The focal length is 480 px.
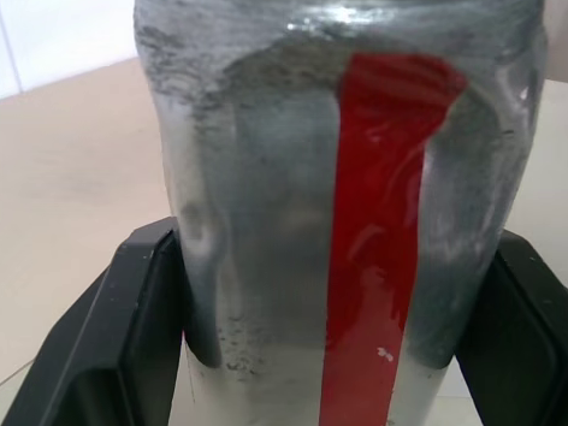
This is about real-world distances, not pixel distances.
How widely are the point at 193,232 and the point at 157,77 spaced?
0.072ft

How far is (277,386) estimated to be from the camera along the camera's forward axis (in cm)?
7.6

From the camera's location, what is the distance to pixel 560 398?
2.53 inches

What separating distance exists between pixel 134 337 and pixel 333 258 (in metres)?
0.029

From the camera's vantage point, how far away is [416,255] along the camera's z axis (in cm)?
6.3

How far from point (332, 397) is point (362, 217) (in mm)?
33

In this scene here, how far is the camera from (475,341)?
81 millimetres

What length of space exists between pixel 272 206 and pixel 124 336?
0.026 m

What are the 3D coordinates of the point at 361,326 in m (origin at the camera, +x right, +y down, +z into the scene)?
(0.011, 0.016, 0.068)

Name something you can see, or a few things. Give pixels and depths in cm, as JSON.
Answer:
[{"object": "jar", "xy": [342, 225], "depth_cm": 6.0}]

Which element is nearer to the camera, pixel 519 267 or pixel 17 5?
pixel 519 267

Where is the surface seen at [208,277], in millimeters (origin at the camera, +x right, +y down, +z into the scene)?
(-11, 9, 70)

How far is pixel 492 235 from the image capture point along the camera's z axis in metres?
0.068

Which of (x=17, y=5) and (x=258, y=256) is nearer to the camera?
(x=258, y=256)

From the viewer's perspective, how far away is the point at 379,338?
6.9cm

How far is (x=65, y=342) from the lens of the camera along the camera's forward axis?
0.203ft

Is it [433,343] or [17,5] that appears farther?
[17,5]

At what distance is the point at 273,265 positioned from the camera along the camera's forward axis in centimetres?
6.4
